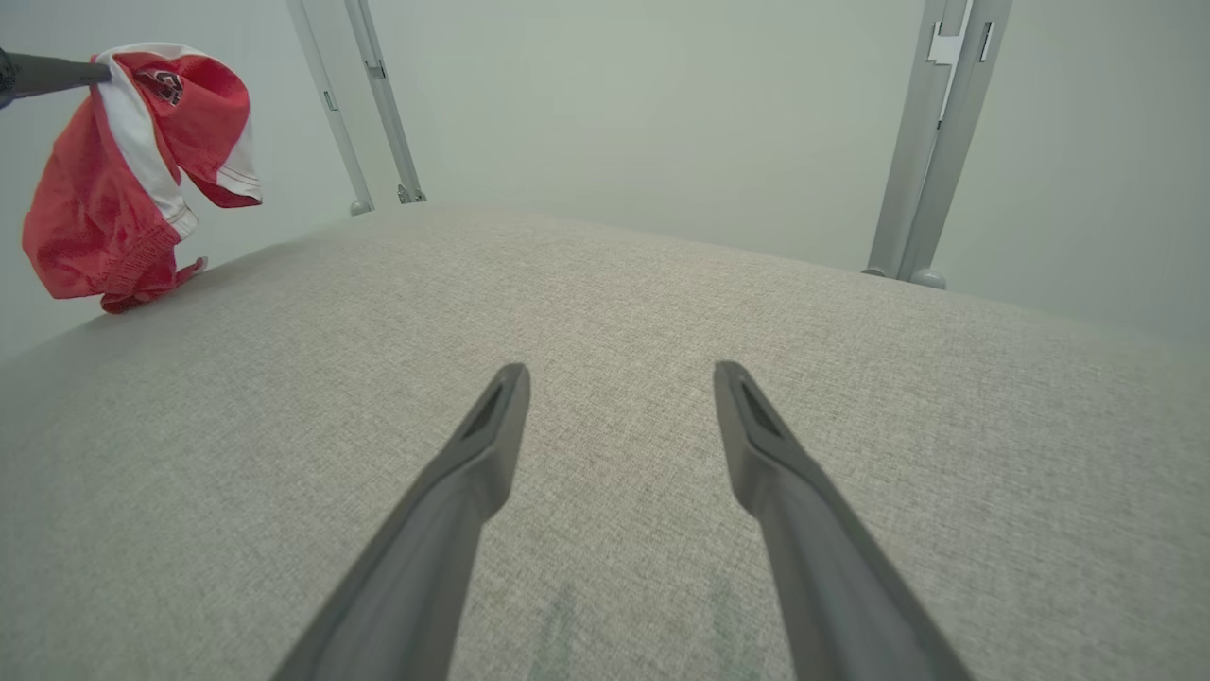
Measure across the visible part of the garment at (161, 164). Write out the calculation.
Actual span ≈ 21.0 cm
Opposite edges: (102, 299), (208, 57)
Span in the image = √((208 - 102)² + (299 - 57)²) = 264 px
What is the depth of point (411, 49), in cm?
89.7
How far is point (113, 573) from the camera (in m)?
0.18
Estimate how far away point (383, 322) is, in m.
0.30
